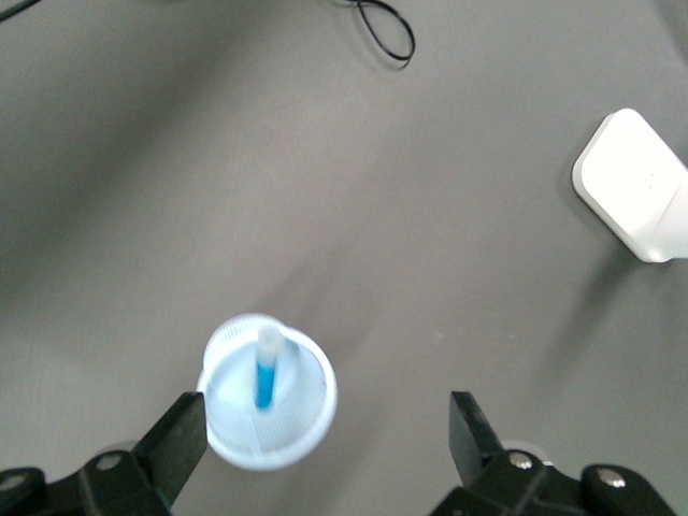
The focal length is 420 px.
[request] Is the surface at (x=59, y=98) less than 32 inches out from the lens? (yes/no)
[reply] yes
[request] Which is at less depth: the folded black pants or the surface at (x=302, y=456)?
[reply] not found
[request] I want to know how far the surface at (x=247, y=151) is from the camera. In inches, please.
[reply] 14.4
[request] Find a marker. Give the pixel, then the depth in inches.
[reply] (x=263, y=372), 11.9 inches
